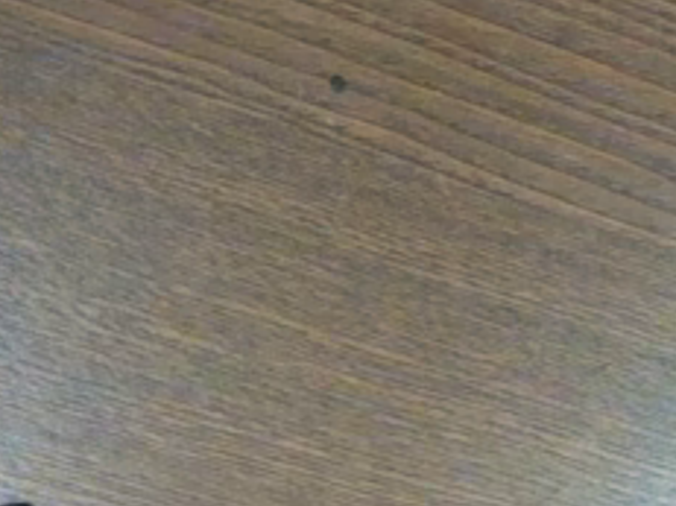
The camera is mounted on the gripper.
Estimate, in the real 3D scene, the distance from pixel (x=396, y=229) to pixel (x=62, y=238).

7.6 centimeters

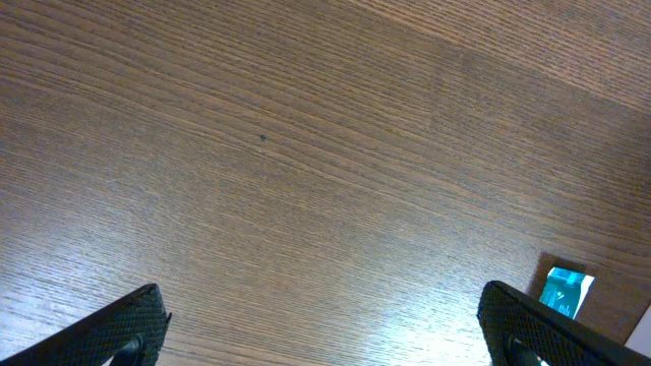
Estimate, in the real 3D scene, the distance from pixel (x=527, y=20) to pixel (x=548, y=275).

17.4 centimeters

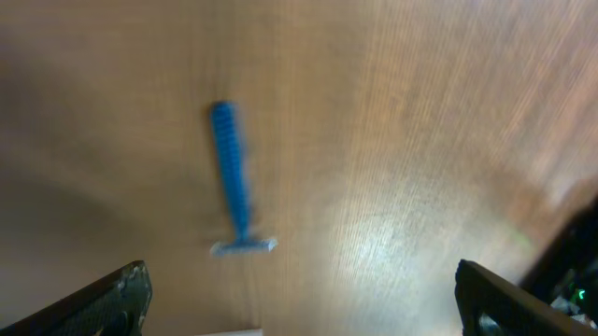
Estimate, in the real 3D scene, the distance from pixel (x=519, y=190) to pixel (x=557, y=36).

13.0 centimeters

